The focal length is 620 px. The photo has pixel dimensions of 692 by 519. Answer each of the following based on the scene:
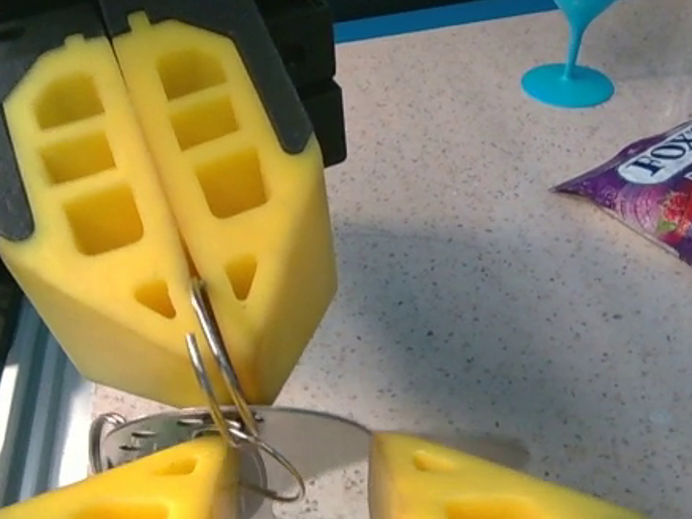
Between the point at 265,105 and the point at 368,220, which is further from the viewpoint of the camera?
the point at 368,220

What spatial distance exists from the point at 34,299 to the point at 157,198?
0.95 inches

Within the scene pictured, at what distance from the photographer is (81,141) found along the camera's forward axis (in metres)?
0.095

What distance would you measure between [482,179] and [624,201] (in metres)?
0.096

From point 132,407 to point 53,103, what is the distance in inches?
10.22

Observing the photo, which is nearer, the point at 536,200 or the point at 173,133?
the point at 173,133

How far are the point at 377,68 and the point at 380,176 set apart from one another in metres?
0.171

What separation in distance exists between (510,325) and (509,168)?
150 mm

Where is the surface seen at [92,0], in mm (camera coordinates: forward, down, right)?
(112, -49, -48)

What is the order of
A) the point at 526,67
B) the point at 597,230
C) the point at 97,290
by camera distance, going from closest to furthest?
1. the point at 97,290
2. the point at 597,230
3. the point at 526,67

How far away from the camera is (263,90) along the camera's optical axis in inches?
3.97

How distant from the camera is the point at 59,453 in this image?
316 millimetres

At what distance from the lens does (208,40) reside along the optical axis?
4.12 inches

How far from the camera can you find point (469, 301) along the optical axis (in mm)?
374

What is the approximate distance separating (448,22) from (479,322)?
1.387 feet

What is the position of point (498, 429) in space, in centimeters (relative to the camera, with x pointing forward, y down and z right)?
(31.4, 8.3, 7.4)

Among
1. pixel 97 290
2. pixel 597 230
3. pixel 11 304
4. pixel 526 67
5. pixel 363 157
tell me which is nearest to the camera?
pixel 97 290

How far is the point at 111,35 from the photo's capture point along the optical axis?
10.5 centimetres

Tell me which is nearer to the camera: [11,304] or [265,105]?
[265,105]

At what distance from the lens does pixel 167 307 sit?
0.291 feet

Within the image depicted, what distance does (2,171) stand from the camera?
0.092 meters

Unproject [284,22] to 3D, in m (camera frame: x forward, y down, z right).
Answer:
(0.142, -0.055, -0.014)

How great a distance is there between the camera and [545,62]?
580 mm
